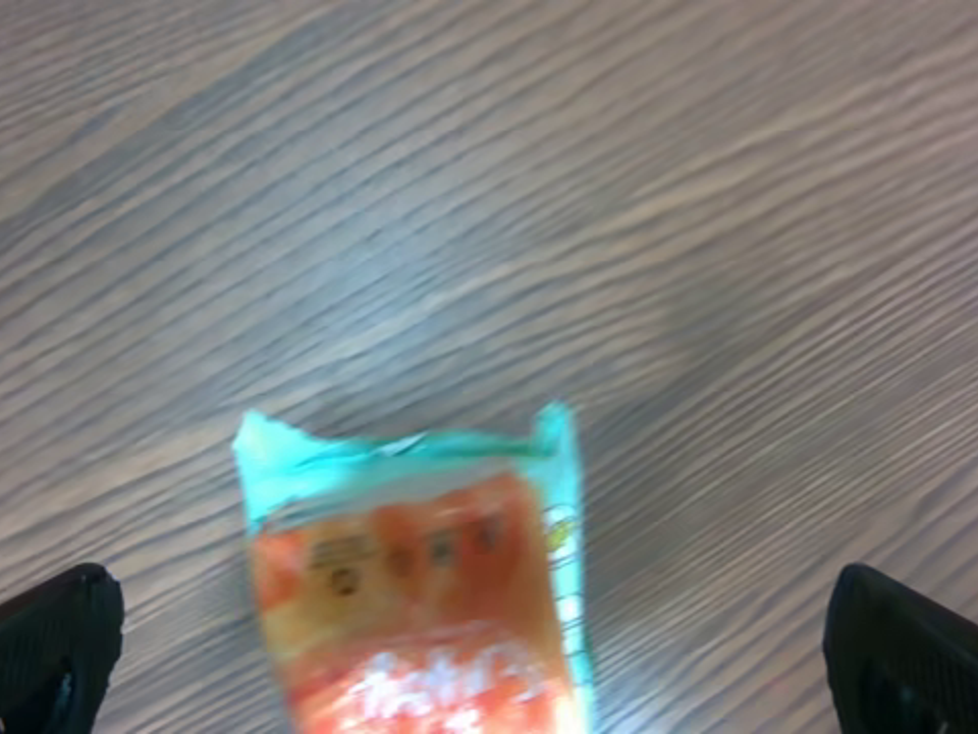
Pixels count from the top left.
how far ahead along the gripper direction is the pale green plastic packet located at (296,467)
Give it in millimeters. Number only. 134
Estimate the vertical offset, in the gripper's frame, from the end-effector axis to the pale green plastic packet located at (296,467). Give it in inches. down: 2.7
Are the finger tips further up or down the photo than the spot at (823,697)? up
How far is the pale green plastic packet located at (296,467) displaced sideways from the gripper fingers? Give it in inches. left: 2.4
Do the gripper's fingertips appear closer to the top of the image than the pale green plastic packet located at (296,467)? no
